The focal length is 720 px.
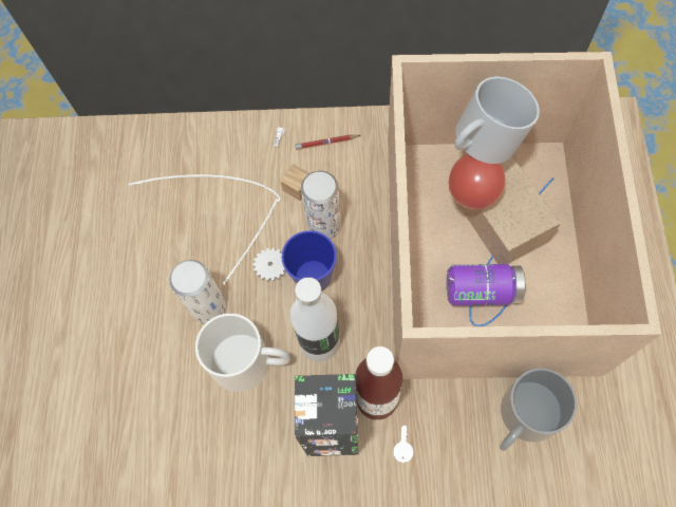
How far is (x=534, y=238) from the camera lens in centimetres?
103.3

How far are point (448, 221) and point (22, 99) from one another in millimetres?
1708

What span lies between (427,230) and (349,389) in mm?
367

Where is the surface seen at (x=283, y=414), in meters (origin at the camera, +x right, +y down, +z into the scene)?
(-0.077, 0.229, 1.019)

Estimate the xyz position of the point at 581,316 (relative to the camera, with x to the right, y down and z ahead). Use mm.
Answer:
(362, 93, 1054)

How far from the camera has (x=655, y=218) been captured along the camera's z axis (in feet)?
3.65

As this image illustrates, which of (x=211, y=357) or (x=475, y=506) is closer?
(x=475, y=506)

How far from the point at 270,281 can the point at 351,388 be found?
0.31 m

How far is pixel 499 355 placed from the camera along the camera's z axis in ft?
2.97

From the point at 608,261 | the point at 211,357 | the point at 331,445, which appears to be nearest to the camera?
the point at 331,445

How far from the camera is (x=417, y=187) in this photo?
1.15 m

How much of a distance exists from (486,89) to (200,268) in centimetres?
46.0

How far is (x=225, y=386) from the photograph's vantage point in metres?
1.01

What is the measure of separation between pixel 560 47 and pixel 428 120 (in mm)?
518

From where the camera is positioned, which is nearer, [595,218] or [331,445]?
[331,445]

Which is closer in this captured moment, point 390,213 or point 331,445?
point 331,445

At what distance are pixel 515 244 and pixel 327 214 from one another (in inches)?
10.79

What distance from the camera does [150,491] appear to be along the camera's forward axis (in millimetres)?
986

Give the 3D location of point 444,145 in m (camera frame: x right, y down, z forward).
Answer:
(0.174, -0.178, 1.173)

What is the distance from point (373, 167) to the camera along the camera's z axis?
45.87 inches

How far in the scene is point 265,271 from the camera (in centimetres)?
109.0

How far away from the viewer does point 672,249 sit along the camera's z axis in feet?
6.62

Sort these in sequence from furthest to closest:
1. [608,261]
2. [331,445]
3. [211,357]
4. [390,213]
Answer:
1. [390,213]
2. [211,357]
3. [608,261]
4. [331,445]
